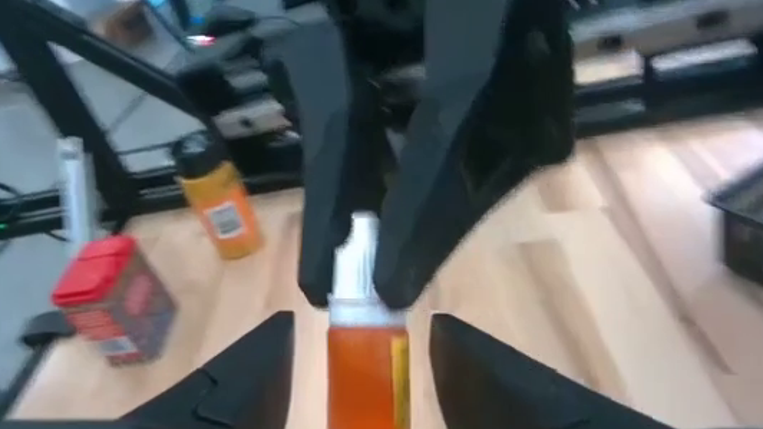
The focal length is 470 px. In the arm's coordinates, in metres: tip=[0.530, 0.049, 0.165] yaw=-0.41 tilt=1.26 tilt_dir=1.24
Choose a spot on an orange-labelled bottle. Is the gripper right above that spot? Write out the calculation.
Orange-labelled bottle: pixel (367, 333)
Going straight down, the gripper lands at: (373, 328)
Error right in the image: about -0.001 m
Error up in the image: about -0.008 m
Image right, in the arm's axes = (cos(yaw), sin(yaw)) = (cos(-0.41), sin(-0.41)) = (0.917, -0.399)
Image up, in the arm's axes = (-sin(yaw), cos(yaw)) = (0.399, 0.917)
Move = error right * image right + error up * image up = -0.001 * (0.917, -0.399) + (-0.008) * (0.399, 0.917) = (-0.004, -0.007) m
Target = tip + move = (0.530, 0.049) + (-0.004, -0.007) = (0.526, 0.042) m
Distance to move = sqrt((-0.004)^2 + (-0.007)^2) = 0.008 m
Lined up (within 0.02 m)? 0.008 < 0.02, so yes
